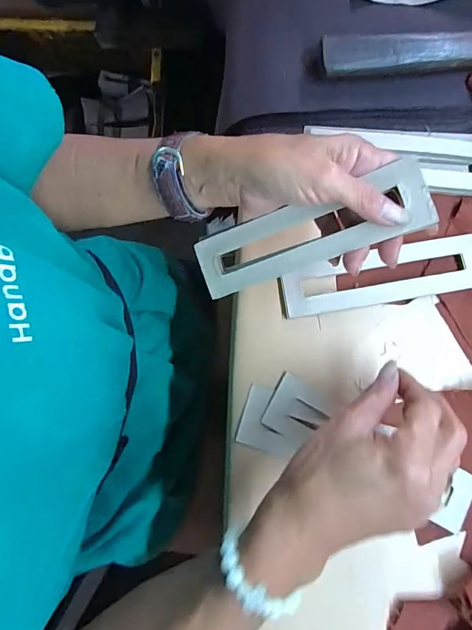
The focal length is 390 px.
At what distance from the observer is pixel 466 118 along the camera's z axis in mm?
291

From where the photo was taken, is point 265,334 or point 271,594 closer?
point 271,594

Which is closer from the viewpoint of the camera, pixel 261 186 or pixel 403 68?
pixel 261 186

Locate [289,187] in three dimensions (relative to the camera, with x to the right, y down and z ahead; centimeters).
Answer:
(3.0, -7.1, 20.5)

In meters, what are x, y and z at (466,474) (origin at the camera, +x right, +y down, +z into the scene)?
(0.171, 0.112, 0.298)

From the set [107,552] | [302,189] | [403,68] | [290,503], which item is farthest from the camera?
[107,552]

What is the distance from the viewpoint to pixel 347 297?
302mm

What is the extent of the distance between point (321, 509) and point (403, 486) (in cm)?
4.3

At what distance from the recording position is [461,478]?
298 millimetres

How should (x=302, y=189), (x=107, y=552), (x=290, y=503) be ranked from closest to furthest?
1. (x=302, y=189)
2. (x=290, y=503)
3. (x=107, y=552)

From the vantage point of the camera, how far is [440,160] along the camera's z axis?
0.291 meters

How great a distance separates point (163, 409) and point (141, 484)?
0.068m

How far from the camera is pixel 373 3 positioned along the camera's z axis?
28.0 centimetres

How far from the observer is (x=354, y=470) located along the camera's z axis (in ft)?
0.710

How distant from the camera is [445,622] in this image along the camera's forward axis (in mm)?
289

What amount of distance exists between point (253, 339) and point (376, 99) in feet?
0.735

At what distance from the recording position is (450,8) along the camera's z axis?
0.279 metres

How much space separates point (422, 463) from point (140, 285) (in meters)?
0.292

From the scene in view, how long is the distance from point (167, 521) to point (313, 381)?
0.709 feet

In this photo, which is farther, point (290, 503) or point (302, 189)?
point (290, 503)

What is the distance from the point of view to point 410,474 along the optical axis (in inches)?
8.13

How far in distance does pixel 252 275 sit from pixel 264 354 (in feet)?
0.245

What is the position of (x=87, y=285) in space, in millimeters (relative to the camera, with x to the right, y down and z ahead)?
(-95, -23, 269)
